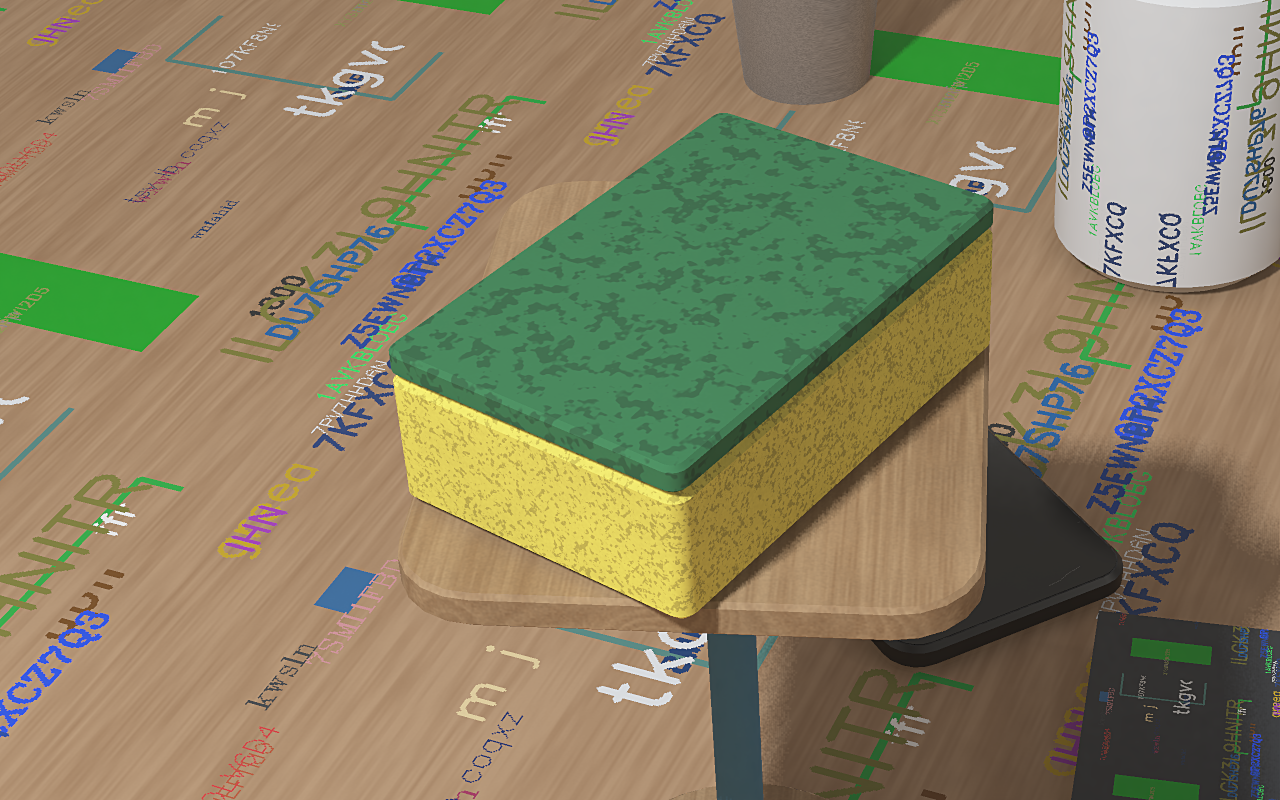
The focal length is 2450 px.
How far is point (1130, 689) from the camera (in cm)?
65.1
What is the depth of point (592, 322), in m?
0.467
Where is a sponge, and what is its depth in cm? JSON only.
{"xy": [695, 357], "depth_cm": 45.6}
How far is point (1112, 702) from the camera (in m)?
0.647
